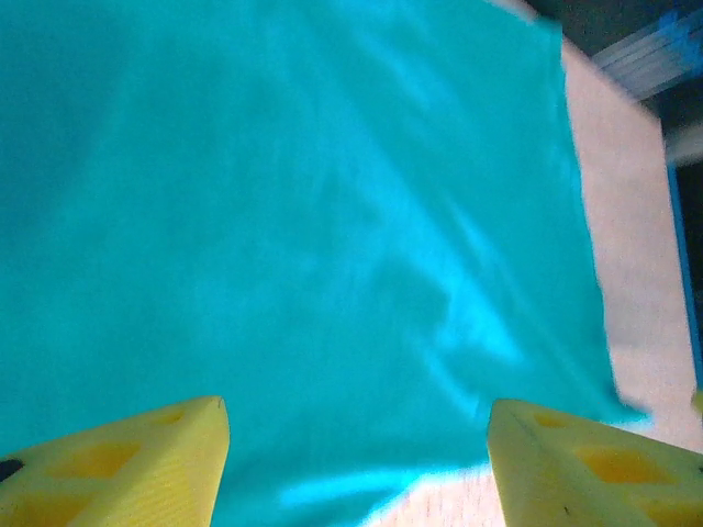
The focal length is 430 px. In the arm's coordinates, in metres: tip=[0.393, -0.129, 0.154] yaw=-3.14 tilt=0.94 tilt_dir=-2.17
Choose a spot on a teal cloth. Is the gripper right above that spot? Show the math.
Teal cloth: pixel (297, 209)
Going straight down, the gripper lands at: (179, 394)
Offset right in the picture ≈ 0.055 m
Offset up in the picture ≈ 0.104 m
Picture right, in the arm's axes = (cos(yaw), sin(yaw)) = (cos(-3.14), sin(-3.14)) = (-1.000, -0.002)
Picture up, in the arm's axes = (-sin(yaw), cos(yaw)) = (0.002, -1.000)
Move = offset right * picture right + offset up * picture up = 0.055 * (-1.000, -0.002) + 0.104 * (0.002, -1.000) = (-0.055, -0.104) m
Goal = tip + move = (0.393, -0.129) + (-0.055, -0.104) = (0.338, -0.233) m
Distance to move = sqrt((-0.055)^2 + (-0.104)^2) = 0.118 m
Lined up (within 0.02 m)? 0.118 >= 0.02, so no
